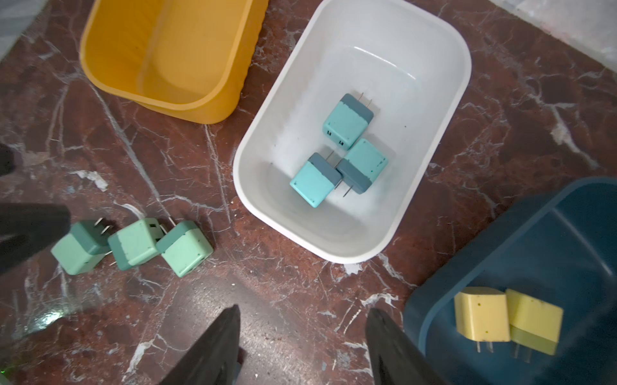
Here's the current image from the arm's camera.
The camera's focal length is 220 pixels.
Input: Where along the depth axis is pixel 185,333, counting from the camera?
(A) 13 cm
(B) 26 cm
Output: (B) 26 cm
Input: does the camera sit more than 40 cm from the dark blue box at 434,307
(A) Yes
(B) No
Output: (B) No
Input: From the camera, how far is the white storage box at 447,110?
(A) 20 cm
(B) 35 cm
(C) 7 cm
(D) 12 cm
Output: (A) 20 cm
Input: Quick one: pixel 523,337 nearer the lens than pixel 478,13?
(A) Yes
(B) No
Output: (A) Yes
Input: Depth difference? pixel 504,311 vs. pixel 220,315.
(A) 21 cm
(B) 13 cm
Output: (B) 13 cm
Input: Quick one: depth of pixel 130,172?
(A) 42 cm
(B) 19 cm
(C) 12 cm
(D) 28 cm
Output: (D) 28 cm
Input: dist pixel 478,13 to the white storage box at 447,110?
(A) 27 cm
(B) 19 cm
Output: (B) 19 cm
Input: I'd like the distance from the camera to pixel 125,124.
(A) 17 cm
(B) 11 cm
(C) 46 cm
(D) 28 cm
Output: (D) 28 cm
